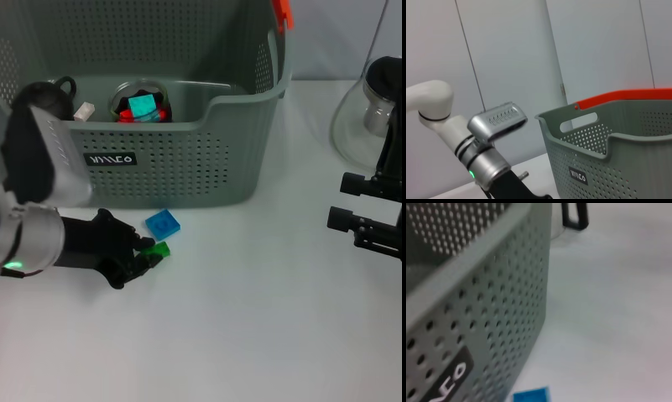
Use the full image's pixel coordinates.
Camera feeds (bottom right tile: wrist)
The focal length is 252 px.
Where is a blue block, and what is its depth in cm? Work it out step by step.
Location: (531, 396)
Opposite edges: (512, 394), (549, 394)
Apparent span = 549 - 512 = 37 px
Physical span ≈ 3.3 cm
Distance = focal length * physical span / apparent span = 252 * 3.3 / 37 = 22.5 cm
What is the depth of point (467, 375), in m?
0.141
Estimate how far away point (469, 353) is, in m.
0.136
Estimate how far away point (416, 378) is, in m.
0.105
